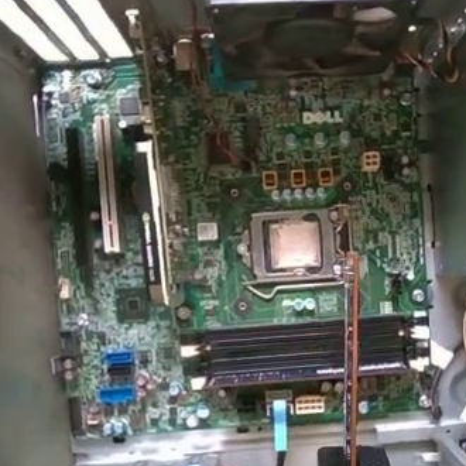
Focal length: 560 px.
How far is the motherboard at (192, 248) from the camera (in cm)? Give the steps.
Physical span ≈ 24.4 cm
Edges: (56, 254), (423, 238)
Span in pixels = √((423 - 56)² + (254 - 238)²) = 367 px
Distance = focal length × physical span / span in pixels = 560 × 24.4 / 367 = 37.2 cm
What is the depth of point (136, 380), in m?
0.370
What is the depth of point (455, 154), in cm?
33.2
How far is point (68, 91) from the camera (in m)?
0.363
